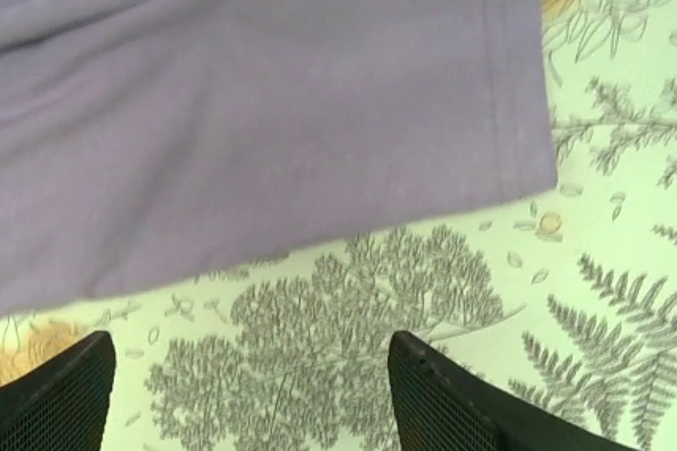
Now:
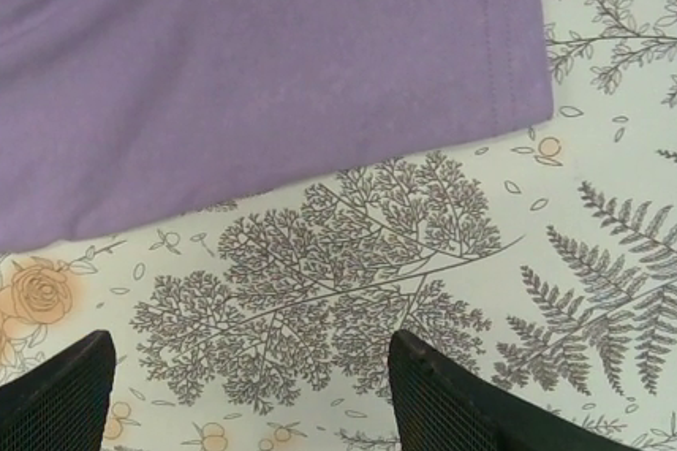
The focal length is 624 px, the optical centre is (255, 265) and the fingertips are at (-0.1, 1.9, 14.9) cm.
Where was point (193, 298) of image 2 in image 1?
[206, 361]
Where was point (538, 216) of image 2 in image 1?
[539, 287]
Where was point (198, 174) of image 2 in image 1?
[213, 238]
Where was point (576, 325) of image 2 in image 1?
[574, 390]
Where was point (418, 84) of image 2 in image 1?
[427, 154]
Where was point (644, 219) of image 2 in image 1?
[640, 291]
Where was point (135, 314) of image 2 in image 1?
[149, 376]
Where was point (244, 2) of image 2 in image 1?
[257, 76]
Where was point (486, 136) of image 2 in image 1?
[493, 205]
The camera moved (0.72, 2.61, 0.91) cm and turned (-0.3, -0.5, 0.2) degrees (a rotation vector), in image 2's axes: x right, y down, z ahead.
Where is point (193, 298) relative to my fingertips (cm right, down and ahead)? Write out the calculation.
Match in image 1: (206, 361)
Lens distortion: small
Corrected for the turn = (206, 361) rotated by (0.3, 0.5, -0.2) degrees = (212, 358)
Disparity in y = 358 − 298 = 60 px
Pixels from centre = 358 − 265 = 93 px
Depth = (focal length × move down − pixels from centre × move ahead) / disparity = (624 × 2.61 − 93 × 0.91) / 60 = (1628.64 − 84.63) / 60 = 1544.01 / 60 = 25.7 cm
Right of the camera = (x − centre x) × depth / focal length = (193 − 255) × 25.7 / 624 = -2.6 cm
Down from the camera = (y − centre y) × depth / focal length = (298 − 265) × 25.7 / 624 = 1.4 cm
From the fingertips = (right, down, depth) − fingertips = (-2.6, 1.4, 25.7) − (-0.1, 1.9, 14.9) = (-2.5, -0.5, 10.8) cm
Between the fingers? no
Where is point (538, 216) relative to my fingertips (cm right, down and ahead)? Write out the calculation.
Match in image 1: (539, 287)
Lens distortion: small
Corrected for the turn = (539, 287) rotated by (0.3, 0.5, -0.2) degrees = (546, 283)
Disparity in y = 283 − 216 = 67 px
Pixels from centre = 283 − 265 = 18 px
Depth = (focal length × move down − pixels from centre × move ahead) / disparity = (624 × 2.61 − 18 × 0.91) / 67 = (1628.64 − 16.38) / 67 = 1612.26 / 67 = 24.1 cm
Right of the camera = (x − centre x) × depth / focal length = (538 − 255) × 24.1 / 624 = 10.9 cm
Down from the camera = (y − centre y) × depth / focal length = (216 − 265) × 24.1 / 624 = -1.9 cm
From the fingertips = (right, down, depth) − fingertips = (10.9, -1.9, 24.1) − (-0.1, 1.9, 14.9) = (11.0, -3.8, 9.2) cm
Between the fingers? no
